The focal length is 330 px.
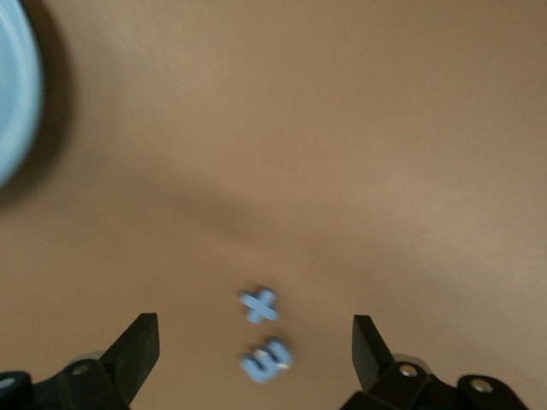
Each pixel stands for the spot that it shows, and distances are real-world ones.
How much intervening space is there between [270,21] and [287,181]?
0.112 meters

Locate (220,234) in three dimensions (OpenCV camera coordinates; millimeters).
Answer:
(-43, 20, 255)

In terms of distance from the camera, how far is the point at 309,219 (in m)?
0.254

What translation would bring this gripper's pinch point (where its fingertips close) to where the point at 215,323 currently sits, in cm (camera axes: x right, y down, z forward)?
(-3.9, 3.1, 10.5)

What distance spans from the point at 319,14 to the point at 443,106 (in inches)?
4.35

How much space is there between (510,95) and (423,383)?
0.233m

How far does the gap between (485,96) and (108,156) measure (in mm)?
279

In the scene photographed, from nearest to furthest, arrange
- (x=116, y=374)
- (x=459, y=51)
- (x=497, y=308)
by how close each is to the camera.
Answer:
(x=116, y=374) < (x=459, y=51) < (x=497, y=308)

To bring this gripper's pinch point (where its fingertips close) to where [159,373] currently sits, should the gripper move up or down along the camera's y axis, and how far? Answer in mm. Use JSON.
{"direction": "down", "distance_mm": 77}

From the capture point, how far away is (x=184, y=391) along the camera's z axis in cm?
28.0

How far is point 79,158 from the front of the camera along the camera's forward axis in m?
0.243

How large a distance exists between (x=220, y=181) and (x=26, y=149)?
0.471 feet

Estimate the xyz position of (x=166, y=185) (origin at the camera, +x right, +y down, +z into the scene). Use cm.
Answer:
(-8.2, -1.7, 24.8)

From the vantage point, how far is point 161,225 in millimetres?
253

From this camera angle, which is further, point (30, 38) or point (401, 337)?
point (401, 337)

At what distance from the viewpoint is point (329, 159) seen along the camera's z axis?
0.807 ft

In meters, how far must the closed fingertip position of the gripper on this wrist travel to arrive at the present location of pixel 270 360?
0.120

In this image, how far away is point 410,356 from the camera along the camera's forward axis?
27.7 centimetres

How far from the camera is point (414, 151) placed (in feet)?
0.807

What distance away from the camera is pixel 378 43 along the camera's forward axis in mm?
232

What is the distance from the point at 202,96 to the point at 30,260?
0.185m

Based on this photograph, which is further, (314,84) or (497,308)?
(497,308)

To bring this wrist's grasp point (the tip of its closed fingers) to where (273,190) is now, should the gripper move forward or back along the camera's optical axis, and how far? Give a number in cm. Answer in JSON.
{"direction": "forward", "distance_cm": 8.6}

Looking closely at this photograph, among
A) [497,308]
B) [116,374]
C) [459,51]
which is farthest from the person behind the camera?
[497,308]

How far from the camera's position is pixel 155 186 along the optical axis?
248 millimetres

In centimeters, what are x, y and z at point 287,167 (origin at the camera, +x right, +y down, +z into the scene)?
(0.8, -3.0, 24.7)

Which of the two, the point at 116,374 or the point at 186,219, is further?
the point at 186,219
